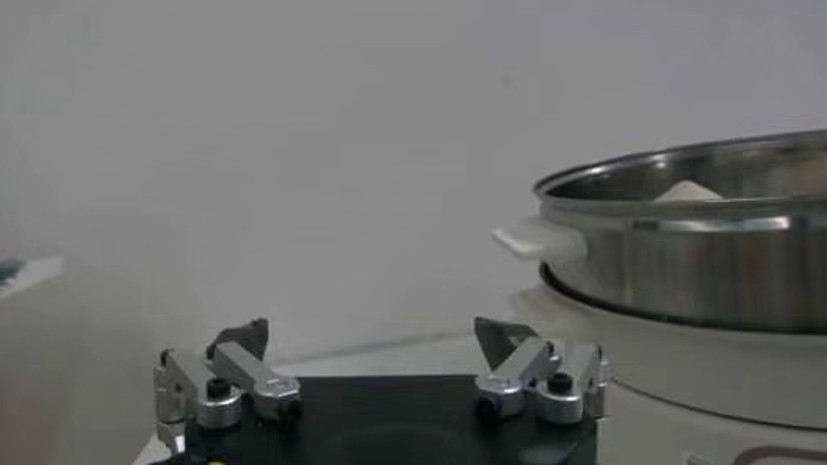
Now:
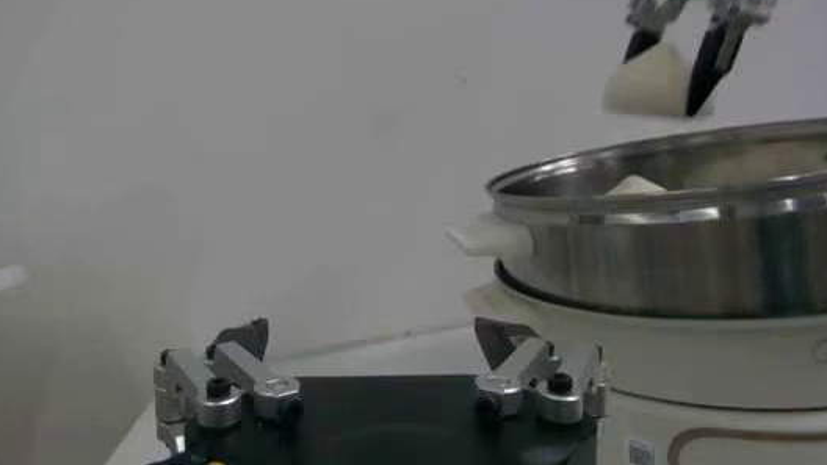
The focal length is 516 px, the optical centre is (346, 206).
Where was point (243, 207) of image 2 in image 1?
[276, 205]
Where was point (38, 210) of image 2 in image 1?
[75, 203]
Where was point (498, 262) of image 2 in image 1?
[544, 266]
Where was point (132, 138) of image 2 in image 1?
[168, 134]
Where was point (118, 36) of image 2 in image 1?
[157, 33]
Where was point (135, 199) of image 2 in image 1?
[170, 195]
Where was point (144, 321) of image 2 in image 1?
[176, 316]
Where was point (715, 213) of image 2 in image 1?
[784, 223]
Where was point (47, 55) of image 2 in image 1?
[88, 50]
